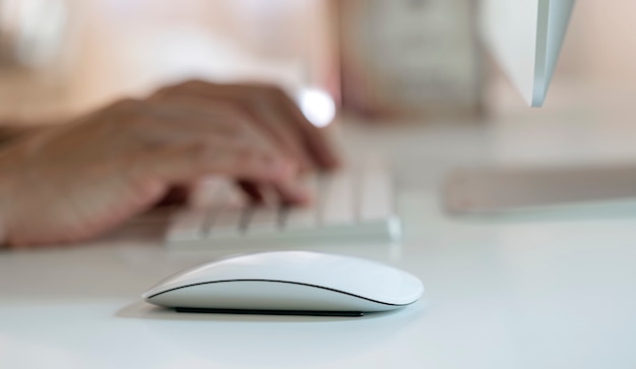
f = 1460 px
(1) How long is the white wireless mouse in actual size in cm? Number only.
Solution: 11
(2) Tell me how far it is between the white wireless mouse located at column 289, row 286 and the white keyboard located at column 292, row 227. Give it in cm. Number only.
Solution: 17
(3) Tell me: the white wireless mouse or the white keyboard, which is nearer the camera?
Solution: white wireless mouse
